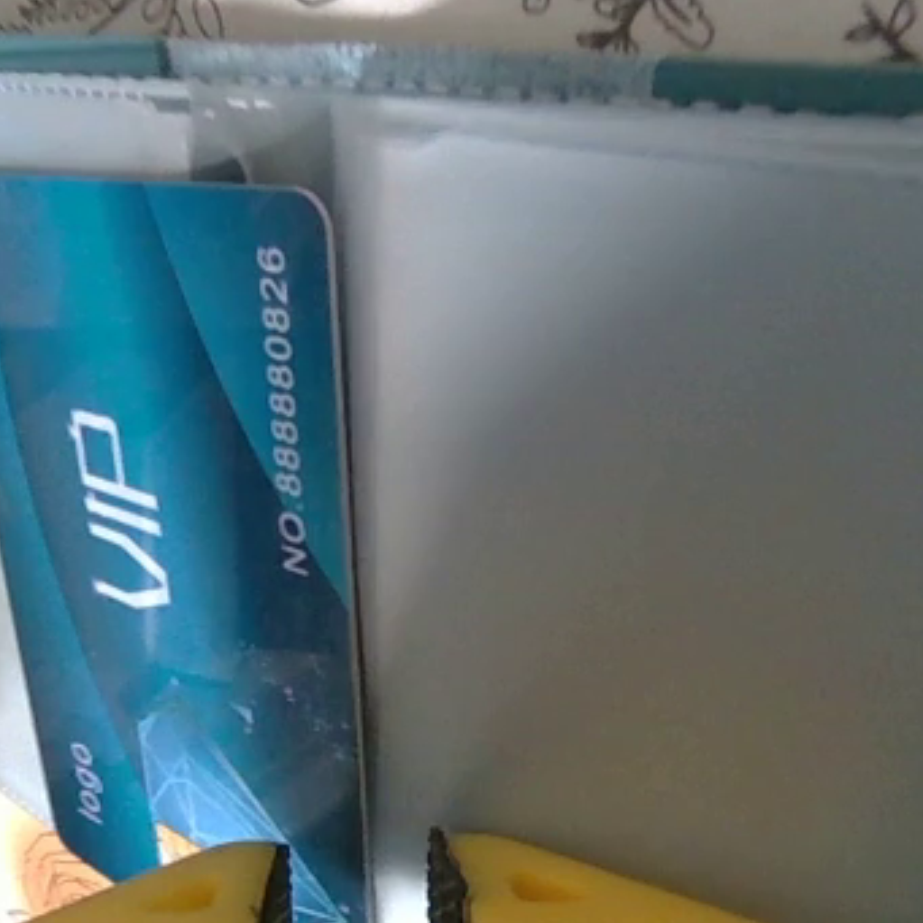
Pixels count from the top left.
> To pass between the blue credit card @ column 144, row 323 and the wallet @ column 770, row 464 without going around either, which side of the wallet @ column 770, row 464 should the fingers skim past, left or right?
left
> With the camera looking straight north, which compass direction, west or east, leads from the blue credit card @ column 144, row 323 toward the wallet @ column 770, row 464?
east
